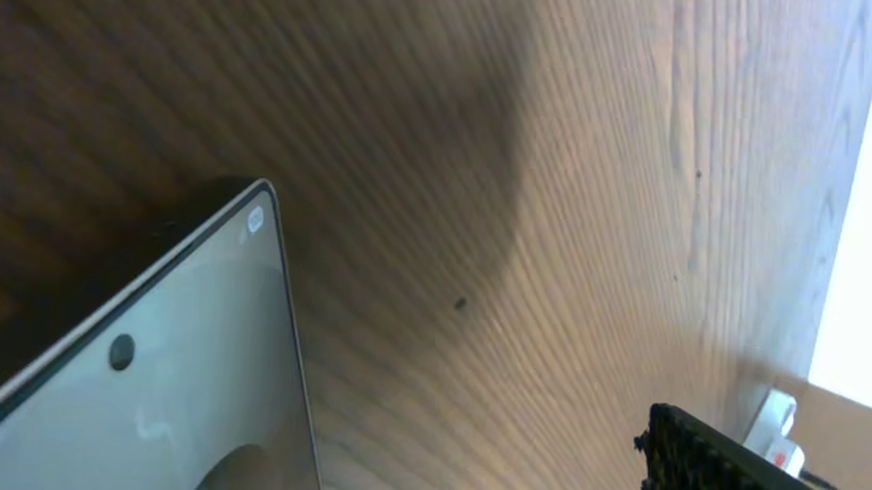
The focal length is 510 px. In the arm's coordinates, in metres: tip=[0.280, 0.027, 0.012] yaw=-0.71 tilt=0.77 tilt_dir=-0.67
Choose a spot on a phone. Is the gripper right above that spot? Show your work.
Phone: pixel (122, 423)
Spot straight below the gripper: (341, 360)
Gap right in the image ≈ -0.045 m
Gap up in the image ≈ 0.026 m, after correcting for the viewing angle (in raw pixels, the point is below the landing spot)
Image right, in the arm's axes = (cos(yaw), sin(yaw)) = (cos(-0.71), sin(-0.71)) = (0.758, -0.652)
Image up, in the arm's axes = (-sin(yaw), cos(yaw)) = (0.652, 0.758)
Move = gap right · image right + gap up · image up = -0.045 · (0.758, -0.652) + 0.026 · (0.652, 0.758) = (-0.017, 0.049) m
Target = tip + move = (0.280, 0.027) + (-0.017, 0.049) = (0.263, 0.076) m
Length of the move = √((-0.017)² + 0.049²) = 0.052 m
Lined up (within 0.02 m)? 0.052 ≥ 0.02, so no
